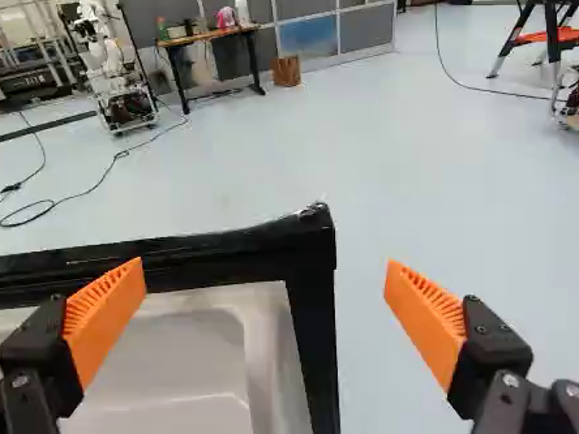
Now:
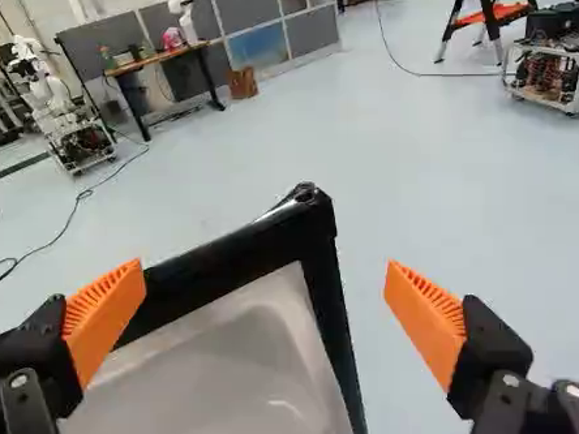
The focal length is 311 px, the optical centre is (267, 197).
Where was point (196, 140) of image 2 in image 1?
[232, 119]
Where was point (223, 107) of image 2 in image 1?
[264, 92]
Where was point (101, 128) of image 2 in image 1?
[146, 95]
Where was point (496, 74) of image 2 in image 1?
[547, 99]
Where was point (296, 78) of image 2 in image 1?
[341, 74]
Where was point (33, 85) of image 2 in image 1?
[91, 45]
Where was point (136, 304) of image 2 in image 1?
moved
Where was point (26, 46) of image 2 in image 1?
[90, 7]
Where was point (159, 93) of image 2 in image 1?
[205, 69]
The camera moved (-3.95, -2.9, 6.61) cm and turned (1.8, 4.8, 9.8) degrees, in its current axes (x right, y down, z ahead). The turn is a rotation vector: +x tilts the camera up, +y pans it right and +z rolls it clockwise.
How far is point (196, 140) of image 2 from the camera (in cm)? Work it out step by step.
Same point in image 1: (232, 119)
Lens distortion: small
Corrected for the turn = (232, 119) rotated by (-1.8, -4.8, -9.8) degrees = (194, 138)
Shift in x = 194 − 196 = -2 px, too small to triangulate
Depth by eye ≈ 289.1 cm
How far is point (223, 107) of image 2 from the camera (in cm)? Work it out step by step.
Same point in image 1: (264, 92)
Lens distortion: small
Corrected for the turn = (264, 92) rotated by (-1.8, -4.8, -9.8) degrees = (221, 106)
Shift in x = 221 − 223 = -2 px, too small to triangulate
Depth by eye ≈ 352.6 cm
